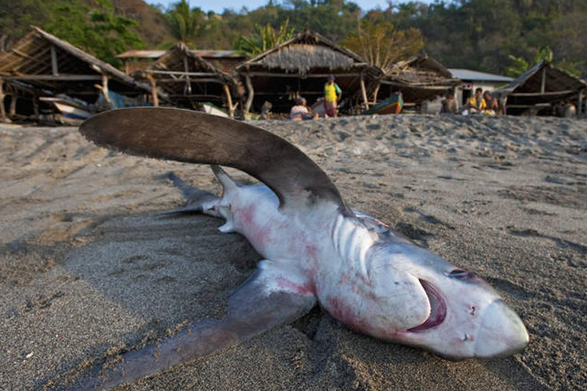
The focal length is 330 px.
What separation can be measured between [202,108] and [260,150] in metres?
11.3

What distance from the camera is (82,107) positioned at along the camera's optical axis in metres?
13.8

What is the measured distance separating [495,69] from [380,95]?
95.4ft

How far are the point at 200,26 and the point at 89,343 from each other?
31.4 m

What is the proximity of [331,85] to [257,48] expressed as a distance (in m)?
14.2

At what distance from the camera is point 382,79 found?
14.6 metres

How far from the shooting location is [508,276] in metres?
1.53

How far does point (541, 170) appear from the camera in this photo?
4.25 m

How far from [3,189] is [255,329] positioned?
4223 mm

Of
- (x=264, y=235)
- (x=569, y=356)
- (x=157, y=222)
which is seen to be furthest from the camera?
(x=157, y=222)

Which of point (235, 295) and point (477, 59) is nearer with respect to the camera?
point (235, 295)

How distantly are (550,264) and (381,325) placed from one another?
117cm

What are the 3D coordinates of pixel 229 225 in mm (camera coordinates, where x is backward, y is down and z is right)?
(-2294, 207, -430)

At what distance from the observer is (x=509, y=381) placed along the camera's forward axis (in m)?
0.96

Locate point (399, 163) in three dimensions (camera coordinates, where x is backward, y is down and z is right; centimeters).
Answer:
(-495, -48, 164)

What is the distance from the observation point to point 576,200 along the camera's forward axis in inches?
109

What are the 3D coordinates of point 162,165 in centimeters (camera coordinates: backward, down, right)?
(-518, -44, -196)

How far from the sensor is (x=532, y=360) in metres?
1.02

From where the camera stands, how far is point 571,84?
14595 mm

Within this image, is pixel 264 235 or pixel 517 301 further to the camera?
pixel 264 235

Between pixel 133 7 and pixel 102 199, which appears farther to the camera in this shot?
pixel 133 7

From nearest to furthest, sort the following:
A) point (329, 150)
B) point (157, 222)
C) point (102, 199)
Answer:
point (157, 222)
point (102, 199)
point (329, 150)

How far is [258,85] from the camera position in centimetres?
1449
